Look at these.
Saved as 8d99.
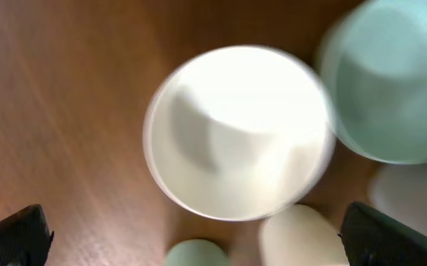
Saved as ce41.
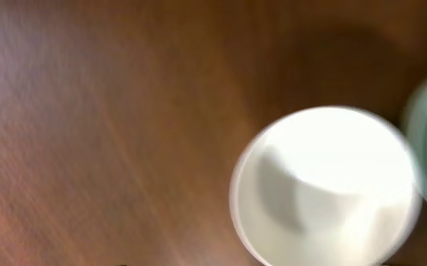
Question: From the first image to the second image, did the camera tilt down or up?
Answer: Up.

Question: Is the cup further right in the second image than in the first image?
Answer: Yes.

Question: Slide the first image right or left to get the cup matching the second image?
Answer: Right.

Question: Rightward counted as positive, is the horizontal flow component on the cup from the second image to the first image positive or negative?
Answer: Negative.

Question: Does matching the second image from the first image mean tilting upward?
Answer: Yes.

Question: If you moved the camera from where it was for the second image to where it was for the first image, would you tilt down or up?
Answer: Down.

